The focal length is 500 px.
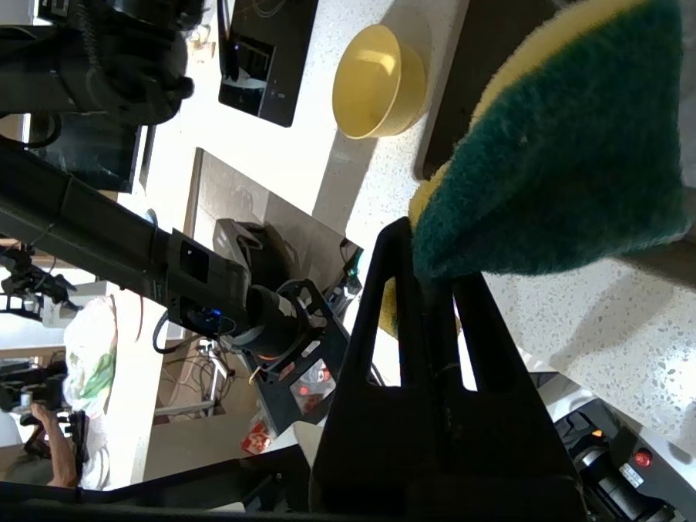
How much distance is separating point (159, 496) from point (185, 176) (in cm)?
102.3

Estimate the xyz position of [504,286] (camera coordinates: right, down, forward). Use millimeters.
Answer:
(137, 22, 428)

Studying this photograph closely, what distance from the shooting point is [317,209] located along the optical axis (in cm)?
69.5

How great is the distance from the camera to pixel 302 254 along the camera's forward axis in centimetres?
228.3

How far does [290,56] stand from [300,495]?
0.661 meters

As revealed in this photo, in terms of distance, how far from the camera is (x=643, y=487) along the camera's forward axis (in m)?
0.880

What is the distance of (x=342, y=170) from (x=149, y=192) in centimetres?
87.3

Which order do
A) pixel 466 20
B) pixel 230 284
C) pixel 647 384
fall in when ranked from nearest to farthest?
pixel 647 384
pixel 466 20
pixel 230 284

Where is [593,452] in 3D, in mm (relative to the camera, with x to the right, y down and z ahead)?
(499, 392, 979)

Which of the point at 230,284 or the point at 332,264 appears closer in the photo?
the point at 230,284

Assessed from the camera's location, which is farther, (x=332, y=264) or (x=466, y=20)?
(x=332, y=264)

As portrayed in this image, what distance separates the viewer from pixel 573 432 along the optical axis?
3.279 feet

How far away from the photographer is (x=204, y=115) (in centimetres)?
106.1

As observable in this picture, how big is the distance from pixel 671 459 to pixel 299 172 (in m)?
0.789

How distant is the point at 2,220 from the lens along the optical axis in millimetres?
427

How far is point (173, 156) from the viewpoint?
1.256 metres

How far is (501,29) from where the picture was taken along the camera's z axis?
525mm

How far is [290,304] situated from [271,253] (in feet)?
5.425

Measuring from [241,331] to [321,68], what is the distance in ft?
1.269

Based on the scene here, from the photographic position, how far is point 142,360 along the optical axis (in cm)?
140.2

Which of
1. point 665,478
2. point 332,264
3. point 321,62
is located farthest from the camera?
point 332,264

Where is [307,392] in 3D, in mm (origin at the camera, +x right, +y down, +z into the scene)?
(-54, 175, 661)

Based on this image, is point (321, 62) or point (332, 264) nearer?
point (321, 62)
